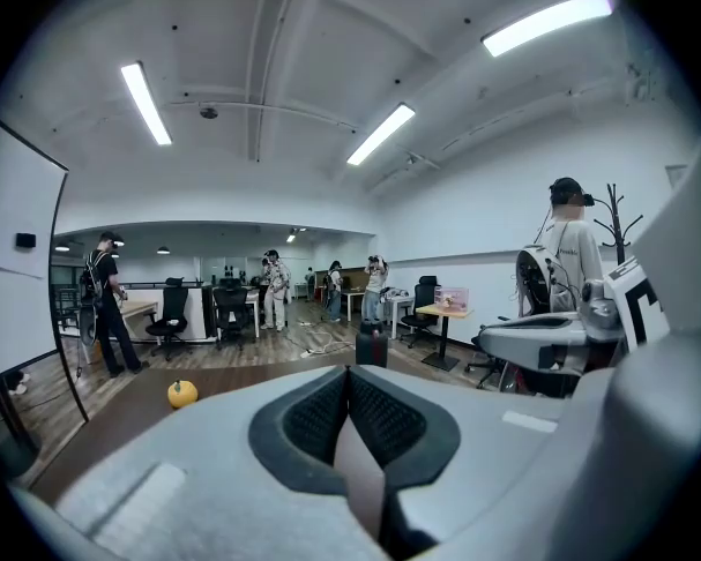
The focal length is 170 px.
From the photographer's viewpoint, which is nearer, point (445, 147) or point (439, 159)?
point (445, 147)

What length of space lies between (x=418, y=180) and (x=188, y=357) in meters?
4.80

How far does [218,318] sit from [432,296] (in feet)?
11.48

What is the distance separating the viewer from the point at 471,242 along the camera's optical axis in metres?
2.28

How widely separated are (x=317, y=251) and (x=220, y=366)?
4658 millimetres

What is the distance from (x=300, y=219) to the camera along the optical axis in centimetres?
312.5

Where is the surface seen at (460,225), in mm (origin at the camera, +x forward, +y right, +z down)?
(2398, 1701, -855)

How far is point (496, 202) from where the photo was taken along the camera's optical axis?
6.180ft

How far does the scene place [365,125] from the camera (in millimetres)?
2038

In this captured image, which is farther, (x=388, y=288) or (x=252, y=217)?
(x=388, y=288)

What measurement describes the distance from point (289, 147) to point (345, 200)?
5.032 ft

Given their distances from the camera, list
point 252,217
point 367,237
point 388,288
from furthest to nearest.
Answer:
point 367,237 > point 388,288 > point 252,217

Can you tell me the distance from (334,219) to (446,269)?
2.32 meters

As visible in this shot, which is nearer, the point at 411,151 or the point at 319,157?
the point at 411,151

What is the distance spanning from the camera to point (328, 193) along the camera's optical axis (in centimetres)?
335.4

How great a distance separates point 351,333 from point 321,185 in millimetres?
3078

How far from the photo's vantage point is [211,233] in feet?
13.59

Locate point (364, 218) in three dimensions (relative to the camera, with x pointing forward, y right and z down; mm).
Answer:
(3751, 311, -1377)

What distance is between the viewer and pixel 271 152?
8.337ft

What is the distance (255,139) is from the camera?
6.844ft

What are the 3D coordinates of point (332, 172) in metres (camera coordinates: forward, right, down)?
(3.278, -0.372, -2.249)

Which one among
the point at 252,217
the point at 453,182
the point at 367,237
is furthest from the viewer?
the point at 367,237

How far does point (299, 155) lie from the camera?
269.7 cm
